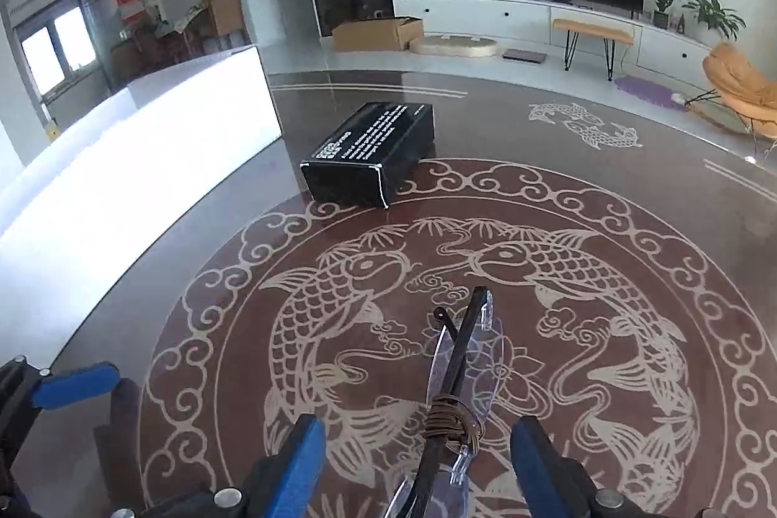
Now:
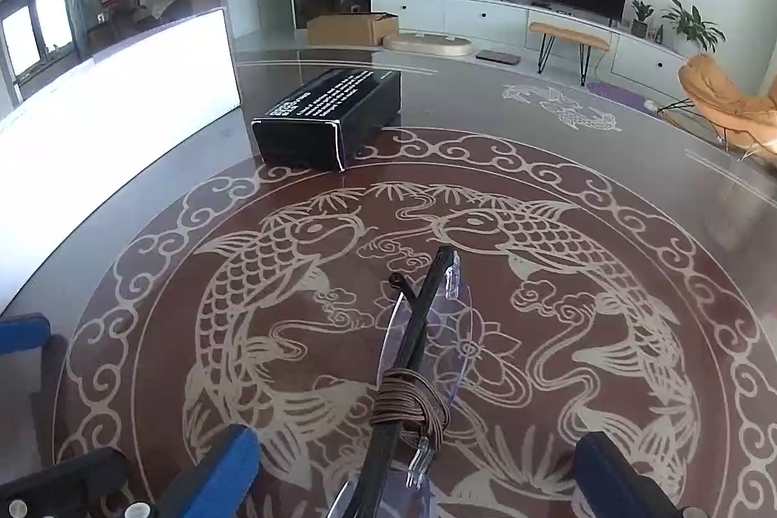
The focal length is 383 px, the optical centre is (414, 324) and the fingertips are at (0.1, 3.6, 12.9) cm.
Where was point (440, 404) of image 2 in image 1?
[477, 419]
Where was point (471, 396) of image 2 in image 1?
[503, 410]
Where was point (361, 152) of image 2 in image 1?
[402, 187]
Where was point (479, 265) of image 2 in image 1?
[510, 296]
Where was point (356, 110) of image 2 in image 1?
[395, 151]
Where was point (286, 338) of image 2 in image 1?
[349, 365]
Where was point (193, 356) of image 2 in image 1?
[269, 380]
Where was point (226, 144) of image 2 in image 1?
[273, 178]
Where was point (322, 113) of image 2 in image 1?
[365, 156]
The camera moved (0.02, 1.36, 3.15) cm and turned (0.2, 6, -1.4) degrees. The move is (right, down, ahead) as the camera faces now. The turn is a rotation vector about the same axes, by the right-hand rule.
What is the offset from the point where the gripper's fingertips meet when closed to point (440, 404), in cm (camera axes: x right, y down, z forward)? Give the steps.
Same point in image 1: (477, 419)
Lens distortion: too large to triangulate
Depth by eye ≈ 11.0 cm
Right of the camera = (x - centre x) × depth / focal length = (440 - 414) × 11.0 / 383 = 0.7 cm
Down from the camera = (y - centre y) × depth / focal length = (404 - 324) × 11.0 / 383 = 2.3 cm
From the fingertips = (right, down, depth) - fingertips = (0.7, 2.3, 11.0) - (0.1, 3.6, 12.9) = (0.6, -1.3, -1.9) cm
Is that point where the fingertips would close? maybe
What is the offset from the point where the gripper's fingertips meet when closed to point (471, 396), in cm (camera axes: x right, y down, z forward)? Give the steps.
Same point in image 1: (503, 410)
Lens distortion: too large to triangulate
Depth by eye ≈ 13.6 cm
Right of the camera = (x - centre x) × depth / focal length = (471 - 414) × 13.6 / 383 = 2.0 cm
Down from the camera = (y - centre y) × depth / focal length = (396 - 324) × 13.6 / 383 = 2.6 cm
From the fingertips = (right, down, depth) - fingertips = (2.0, 2.6, 13.6) - (0.1, 3.6, 12.9) = (1.9, -1.0, 0.7) cm
Is that point where the fingertips would close? maybe
